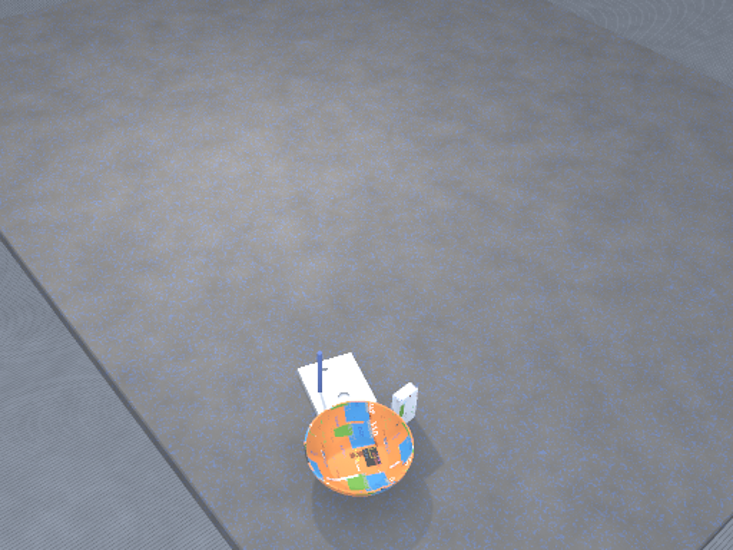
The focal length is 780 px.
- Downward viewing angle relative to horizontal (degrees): 44°
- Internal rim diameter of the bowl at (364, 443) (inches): 4 inches
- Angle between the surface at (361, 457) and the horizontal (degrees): 0°
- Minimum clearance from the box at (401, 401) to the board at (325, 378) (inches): 1 inch
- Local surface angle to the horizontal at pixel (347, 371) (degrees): 0°
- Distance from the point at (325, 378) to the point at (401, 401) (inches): 4 inches
